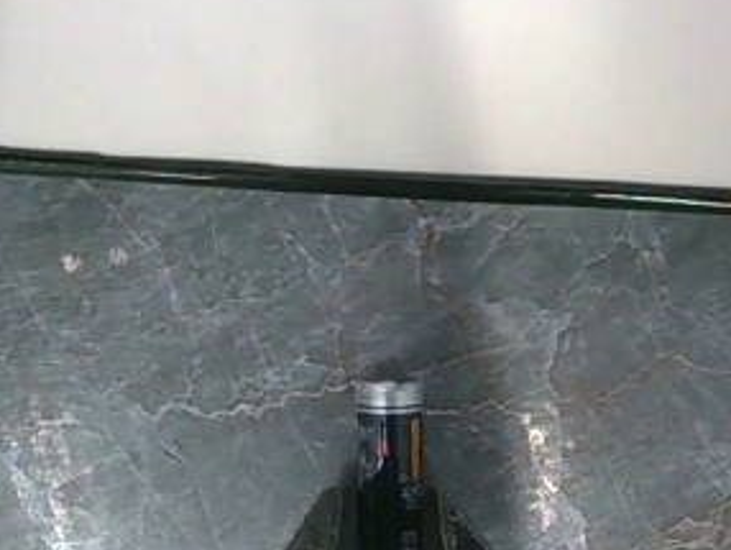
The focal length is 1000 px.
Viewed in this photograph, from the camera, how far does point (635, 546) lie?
149 mm

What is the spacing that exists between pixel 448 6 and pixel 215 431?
0.069 m

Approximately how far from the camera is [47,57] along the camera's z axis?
0.135 m

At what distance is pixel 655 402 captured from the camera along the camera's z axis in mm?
149

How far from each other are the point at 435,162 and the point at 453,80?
11 millimetres

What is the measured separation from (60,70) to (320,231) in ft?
0.137

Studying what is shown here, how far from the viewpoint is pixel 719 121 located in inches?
5.27

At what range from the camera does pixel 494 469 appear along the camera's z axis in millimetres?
150

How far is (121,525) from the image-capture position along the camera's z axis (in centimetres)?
15.1

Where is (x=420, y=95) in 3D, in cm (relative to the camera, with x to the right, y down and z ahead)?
(0.7, -2.3, 13.6)

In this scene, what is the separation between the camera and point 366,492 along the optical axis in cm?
14.3

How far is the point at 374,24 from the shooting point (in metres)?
0.138

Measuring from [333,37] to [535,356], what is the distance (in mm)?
54

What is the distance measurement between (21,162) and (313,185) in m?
0.037

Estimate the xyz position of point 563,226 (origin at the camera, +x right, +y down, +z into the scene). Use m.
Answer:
(0.030, -0.007, 0.150)

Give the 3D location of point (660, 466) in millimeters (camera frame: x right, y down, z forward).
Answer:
(45, 29, 149)

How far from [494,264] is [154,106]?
0.174ft

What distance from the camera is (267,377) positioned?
151 millimetres
